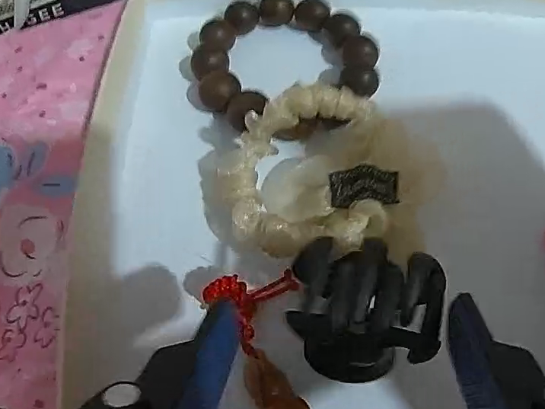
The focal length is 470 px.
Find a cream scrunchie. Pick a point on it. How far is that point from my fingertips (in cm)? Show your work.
Where the fingertips would meet: pixel (338, 313), depth ≈ 13.1 cm
Cream scrunchie: pixel (283, 218), depth ≈ 16.5 cm
Ahead = object depth - fingertip depth = 16.5 - 13.1 = 3.4 cm
Right of the fingertips ≈ -1.9 cm
Down from the fingertips ≈ -2.5 cm
Total distance = √(ahead² + right² + down²) = √(3.4² + (-1.9)² + (-2.5)²) = 4.6 cm
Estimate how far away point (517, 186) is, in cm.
20.5
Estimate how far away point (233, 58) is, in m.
0.231
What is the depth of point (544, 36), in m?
0.266
